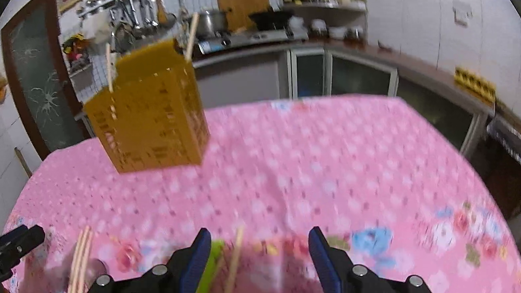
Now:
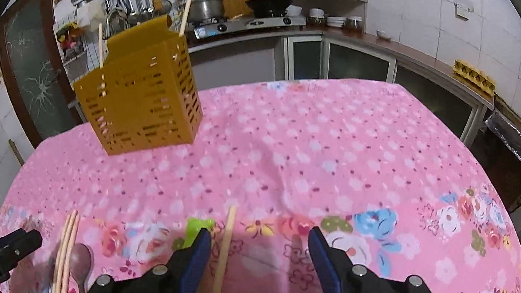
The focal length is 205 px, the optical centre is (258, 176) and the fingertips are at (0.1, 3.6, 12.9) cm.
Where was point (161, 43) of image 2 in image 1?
[169, 69]
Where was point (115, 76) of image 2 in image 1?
[125, 99]
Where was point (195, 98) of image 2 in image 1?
[202, 119]
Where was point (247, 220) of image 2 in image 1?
[254, 240]
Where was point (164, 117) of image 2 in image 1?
[174, 140]
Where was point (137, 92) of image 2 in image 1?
[147, 115]
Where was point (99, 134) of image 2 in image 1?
[109, 152]
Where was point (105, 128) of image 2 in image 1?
[115, 146]
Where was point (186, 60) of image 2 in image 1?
[193, 83]
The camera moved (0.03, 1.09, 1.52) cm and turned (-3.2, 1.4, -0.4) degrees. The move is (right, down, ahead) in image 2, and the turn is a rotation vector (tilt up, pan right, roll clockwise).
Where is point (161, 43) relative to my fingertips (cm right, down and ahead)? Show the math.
Match in image 1: (169, 69)
Lens distortion: too large to triangulate
Depth ~ 15.6 cm
Right of the camera ~ -9.8 cm
Down from the camera ~ -13.4 cm
Offset = (right, down, depth) - fingertips = (-9.8, -13.4, 15.6) - (0.1, 3.6, 12.9) = (-9.9, -17.0, 2.7) cm
Would the fingertips close on that exact spot? no
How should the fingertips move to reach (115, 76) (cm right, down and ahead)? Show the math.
Match in image 1: (125, 99)
Lens distortion: too large to triangulate
Depth ~ 17.0 cm
Right of the camera ~ -16.3 cm
Down from the camera ~ -11.5 cm
Offset = (right, down, depth) - fingertips = (-16.3, -11.5, 17.0) - (0.1, 3.6, 12.9) = (-16.4, -15.1, 4.1) cm
Would the fingertips close on that exact spot? no
